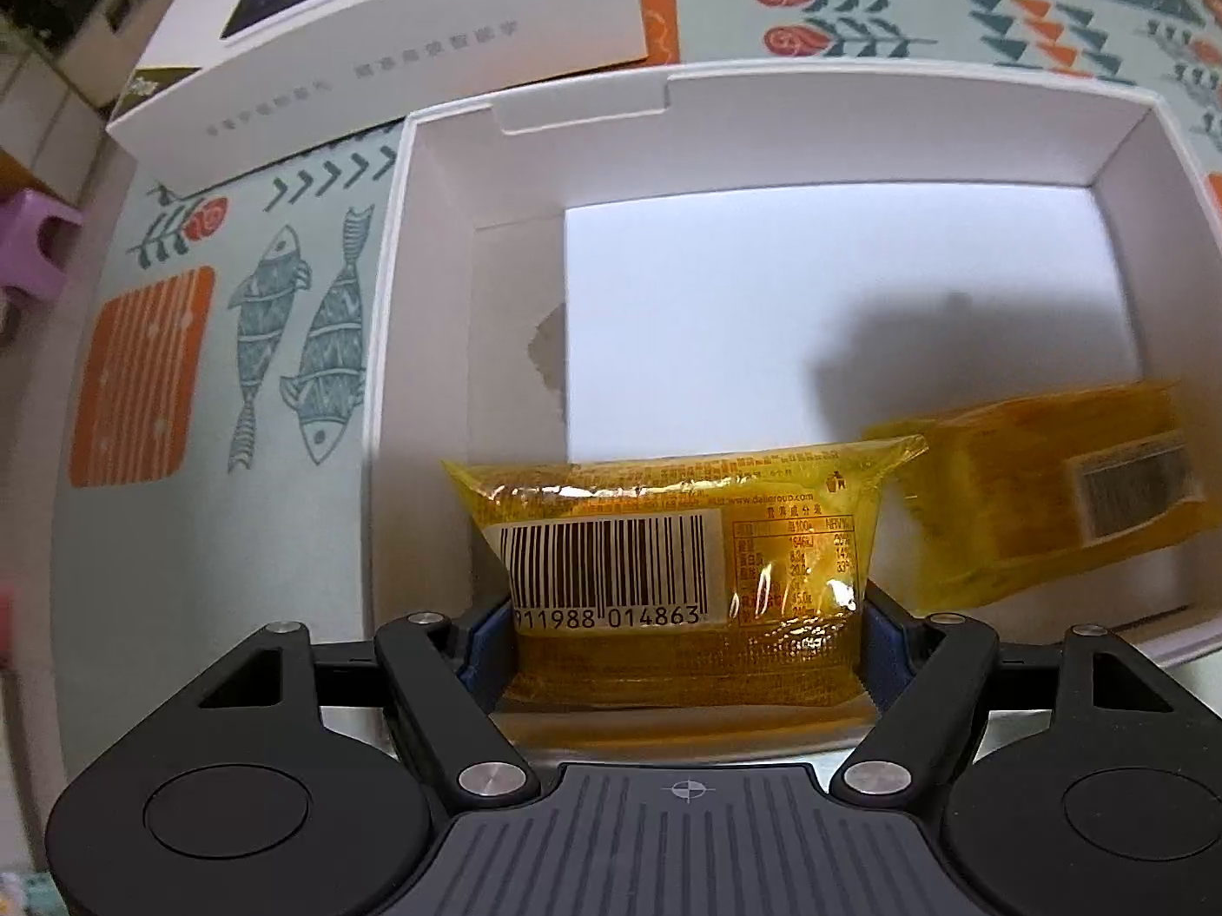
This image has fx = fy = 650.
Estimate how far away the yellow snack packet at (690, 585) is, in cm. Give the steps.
Actual size: about 4.8 cm
Endpoints: (684, 458), (697, 705)
Size in pixels = sqrt((697 - 684)^2 + (705 - 458)^2) = 247 px
Distance from the camera = focal length * actual size / size in pixels = 650 * 4.8 / 247 = 12.6 cm
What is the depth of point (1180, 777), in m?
0.049
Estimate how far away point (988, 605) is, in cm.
17.9
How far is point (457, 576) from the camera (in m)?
0.178
